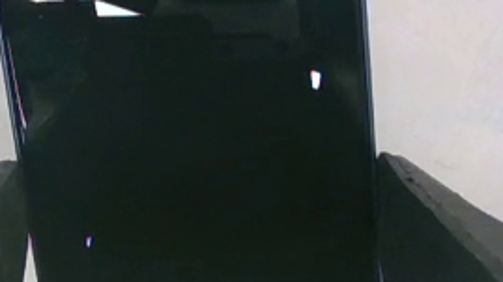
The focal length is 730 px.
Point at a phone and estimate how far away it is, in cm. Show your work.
Pixel: (191, 118)
Endpoints: (13, 132), (371, 105)
Size in the image = √((371 - 13)² + (132 - 105)²) = 359 px
Real size ≈ 7.1 cm
Depth = focal length · real size / size in the image = 730 · 7.1 / 359 = 14.4 cm
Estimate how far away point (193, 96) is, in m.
0.144
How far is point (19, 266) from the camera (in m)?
0.135
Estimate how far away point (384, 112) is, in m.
0.371
